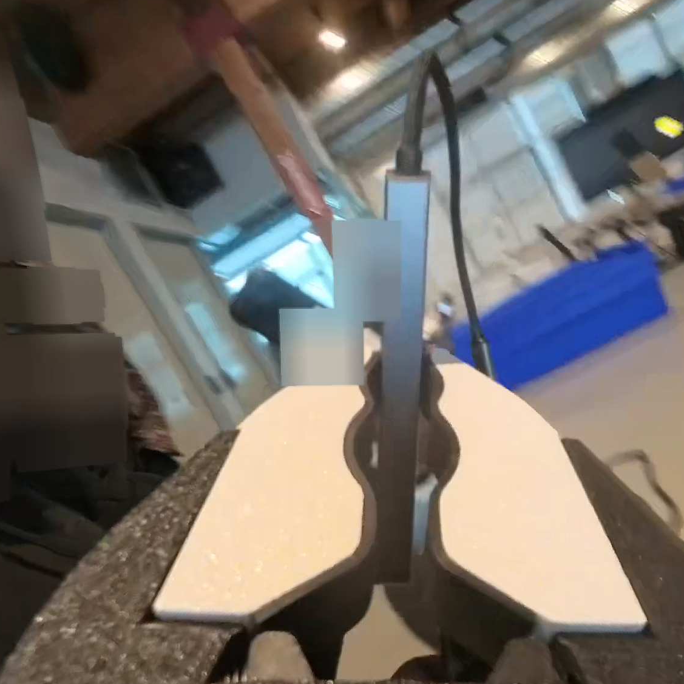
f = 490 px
Depth to the point at [430, 540], please. Give it in centimetres. Return JSON.
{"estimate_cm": 7.3}

Which one is farther, camera-wise: the point at [210, 499] or the point at [8, 595]? Return JSON.
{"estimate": "point at [8, 595]"}

Estimate the camera's range to the point at [544, 304]. Give it in centimetres. Return JSON.
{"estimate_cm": 61.3}

I'm wondering how far the point at [432, 557] is from the point at [232, 42]. Give it in centimetres. Return JSON.
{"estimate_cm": 376.2}

Is the point at [565, 8] farther from the camera than the point at [232, 42], or is it the other way around? Return JSON.
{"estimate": "point at [565, 8]"}

Depth of the point at [432, 557] from the viewer, in centimetres? Return JSON.
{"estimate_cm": 6.8}

How far would I have to move to get from the point at [8, 595] to the point at [430, 540] in a straight line, in centimetres? Return JSON.
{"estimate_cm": 34.6}

